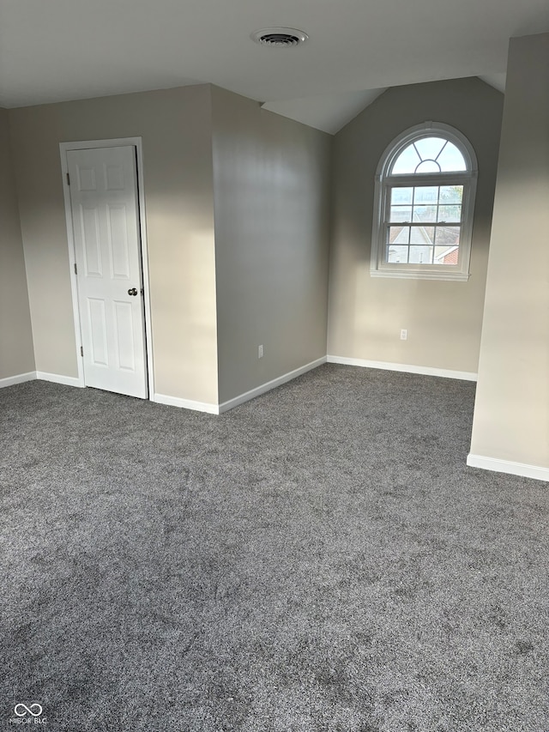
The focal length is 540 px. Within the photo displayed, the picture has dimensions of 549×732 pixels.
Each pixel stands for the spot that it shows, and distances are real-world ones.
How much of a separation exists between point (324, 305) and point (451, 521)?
3.40m

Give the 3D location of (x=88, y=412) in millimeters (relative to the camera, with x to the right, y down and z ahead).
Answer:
(-1508, 376, 4344)

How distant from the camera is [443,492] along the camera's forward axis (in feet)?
10.2

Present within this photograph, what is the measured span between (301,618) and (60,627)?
3.02 ft

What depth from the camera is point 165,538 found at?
2.62 m

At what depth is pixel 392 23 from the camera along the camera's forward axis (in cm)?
261

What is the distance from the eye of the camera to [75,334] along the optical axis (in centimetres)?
492

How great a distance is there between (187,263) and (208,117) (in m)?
1.04

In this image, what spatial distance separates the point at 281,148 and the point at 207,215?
1.22 m

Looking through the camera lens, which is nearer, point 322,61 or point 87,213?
point 322,61

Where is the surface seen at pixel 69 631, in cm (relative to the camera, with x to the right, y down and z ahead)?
(-77, 100, 202)

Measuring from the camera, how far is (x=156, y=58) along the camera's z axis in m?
3.19

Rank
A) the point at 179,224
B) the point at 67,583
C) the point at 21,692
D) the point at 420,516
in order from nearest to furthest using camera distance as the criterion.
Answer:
1. the point at 21,692
2. the point at 67,583
3. the point at 420,516
4. the point at 179,224

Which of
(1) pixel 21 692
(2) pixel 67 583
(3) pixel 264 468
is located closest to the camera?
(1) pixel 21 692

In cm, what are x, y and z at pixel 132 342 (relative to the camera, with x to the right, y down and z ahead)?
(-121, -20, 454)

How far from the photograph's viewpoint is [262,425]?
4086 mm

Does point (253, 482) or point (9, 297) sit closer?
point (253, 482)

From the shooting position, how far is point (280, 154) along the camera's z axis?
4.69 metres

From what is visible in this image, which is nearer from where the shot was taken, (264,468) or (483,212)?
(264,468)

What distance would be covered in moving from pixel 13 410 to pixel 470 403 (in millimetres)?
3835

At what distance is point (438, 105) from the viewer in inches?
195

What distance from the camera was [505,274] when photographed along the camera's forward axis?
3.09 metres

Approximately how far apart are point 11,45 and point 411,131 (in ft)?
11.6
